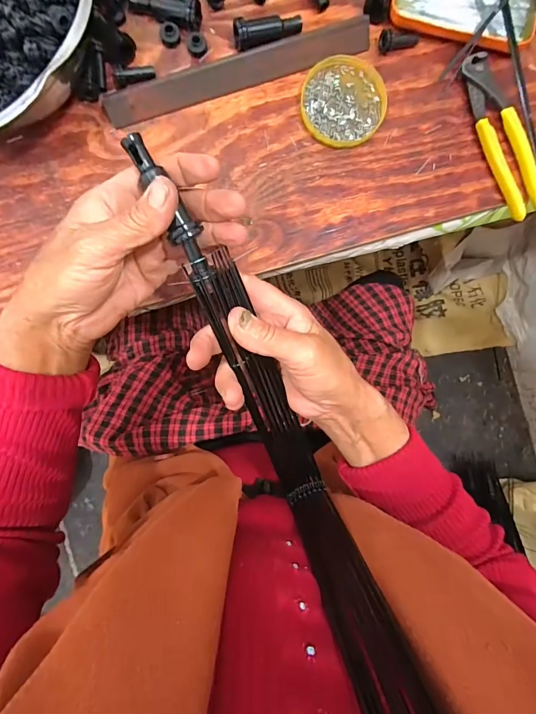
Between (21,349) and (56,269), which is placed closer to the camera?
(56,269)

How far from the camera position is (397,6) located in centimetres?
36.7

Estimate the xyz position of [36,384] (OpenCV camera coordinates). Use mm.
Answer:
(-154, 18, 248)

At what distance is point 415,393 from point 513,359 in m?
0.806

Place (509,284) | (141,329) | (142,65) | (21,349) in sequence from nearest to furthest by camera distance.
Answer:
1. (21,349)
2. (142,65)
3. (141,329)
4. (509,284)

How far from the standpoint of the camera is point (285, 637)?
180 millimetres

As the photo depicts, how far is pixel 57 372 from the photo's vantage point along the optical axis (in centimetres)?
26.0

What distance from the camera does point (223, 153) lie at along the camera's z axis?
372 millimetres

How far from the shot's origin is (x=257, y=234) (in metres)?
0.373

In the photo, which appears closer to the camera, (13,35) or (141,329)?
(13,35)

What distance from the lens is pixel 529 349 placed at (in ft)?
3.506

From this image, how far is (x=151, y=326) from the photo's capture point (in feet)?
1.847

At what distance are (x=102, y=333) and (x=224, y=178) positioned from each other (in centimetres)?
20.8

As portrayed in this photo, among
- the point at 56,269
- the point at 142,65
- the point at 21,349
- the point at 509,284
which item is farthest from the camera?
the point at 509,284

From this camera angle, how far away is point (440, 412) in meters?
1.167

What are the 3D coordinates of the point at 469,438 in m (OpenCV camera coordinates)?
(0.610, 0.248, 1.131)

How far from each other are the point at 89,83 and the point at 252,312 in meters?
0.286

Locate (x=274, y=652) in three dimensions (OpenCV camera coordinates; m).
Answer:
(0.003, 0.135, 0.170)

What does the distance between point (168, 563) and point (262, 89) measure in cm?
41.6

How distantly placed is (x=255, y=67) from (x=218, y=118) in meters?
0.060

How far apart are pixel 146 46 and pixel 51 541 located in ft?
1.534

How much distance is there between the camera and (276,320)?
281 millimetres

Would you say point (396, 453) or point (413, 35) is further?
point (413, 35)
